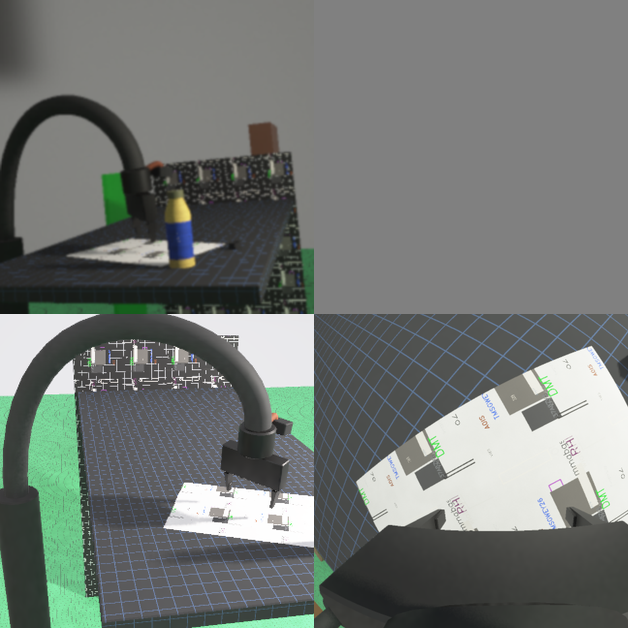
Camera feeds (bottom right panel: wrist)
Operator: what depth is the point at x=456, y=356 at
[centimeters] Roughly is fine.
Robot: roughly 16 centimeters
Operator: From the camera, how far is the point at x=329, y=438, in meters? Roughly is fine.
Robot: roughly 0.21 meters
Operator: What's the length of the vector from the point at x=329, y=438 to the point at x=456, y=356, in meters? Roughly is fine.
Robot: roughly 0.20 meters
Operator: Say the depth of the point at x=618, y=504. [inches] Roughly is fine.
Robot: roughly 5 inches
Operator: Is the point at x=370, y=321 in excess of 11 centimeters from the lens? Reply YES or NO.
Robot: YES
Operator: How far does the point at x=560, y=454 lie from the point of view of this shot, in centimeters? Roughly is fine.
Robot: roughly 14 centimeters
